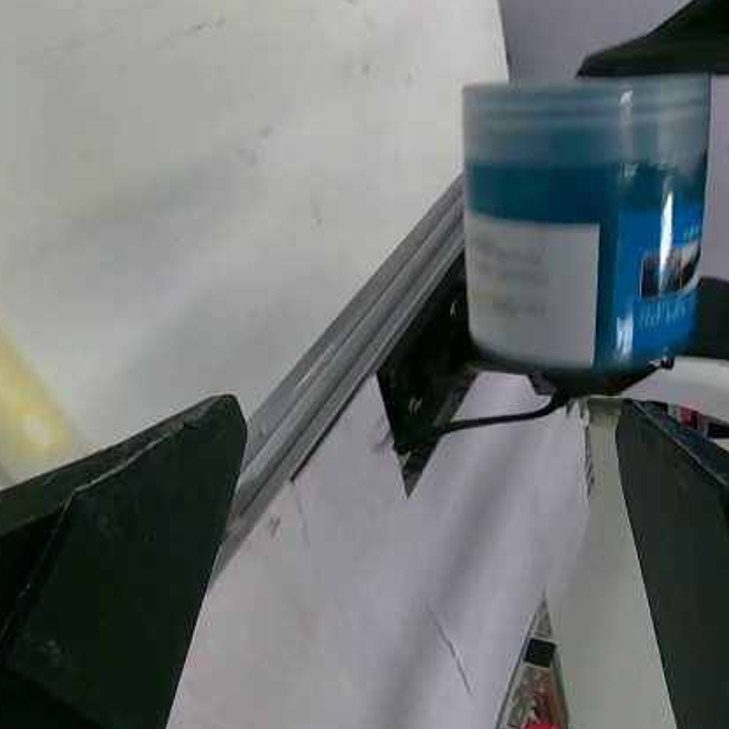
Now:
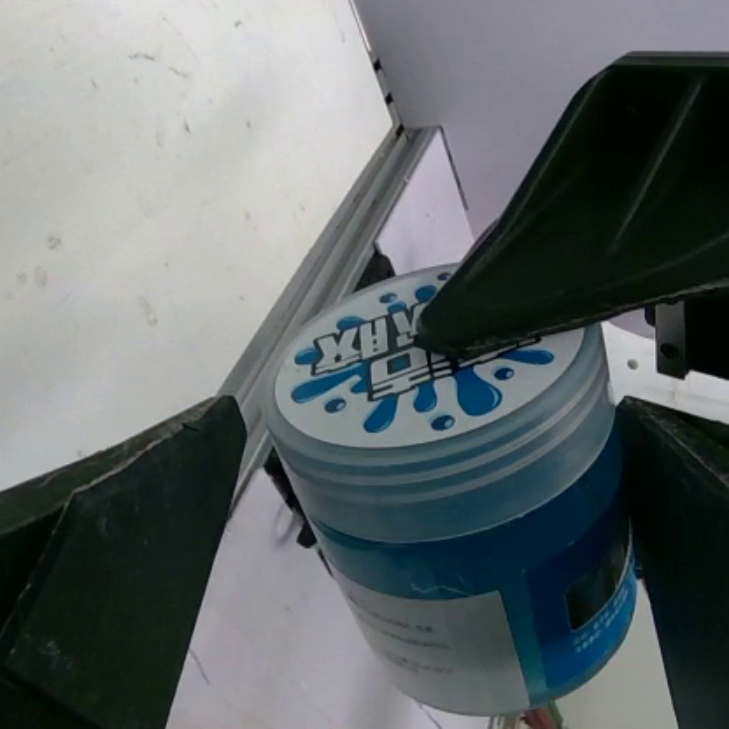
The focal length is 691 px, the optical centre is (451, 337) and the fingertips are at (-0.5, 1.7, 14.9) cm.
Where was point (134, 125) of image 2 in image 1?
[331, 54]
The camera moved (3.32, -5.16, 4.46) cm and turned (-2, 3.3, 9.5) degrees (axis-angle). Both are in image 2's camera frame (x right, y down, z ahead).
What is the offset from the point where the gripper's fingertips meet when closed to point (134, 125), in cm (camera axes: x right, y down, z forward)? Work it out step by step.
Match in image 1: (331, 54)
Lens distortion: small
Without the rotation = (331, 54) rotated by (2, -3.3, -9.5) degrees = (239, 49)
Parallax in x = 239 - 134 = 105 px
Pixels from centre = 239 - 451 = -212 px
Depth = (focal length * move right - pixels from centre * move ahead) / parallax = (691 * 3.32 - (-212) * 4.46) / 105 = (2294.12 - (-945.52)) / 105 = 3239.64 / 105 = 30.9 cm
Right of the camera: about -14.3 cm
Down from the camera: about -9.6 cm
Offset = (right, down, depth) - fingertips = (-14.3, -9.6, 30.9) - (-0.5, 1.7, 14.9) = (-13.8, -11.3, 16.0) cm
Would closing now pinch that exact spot? no
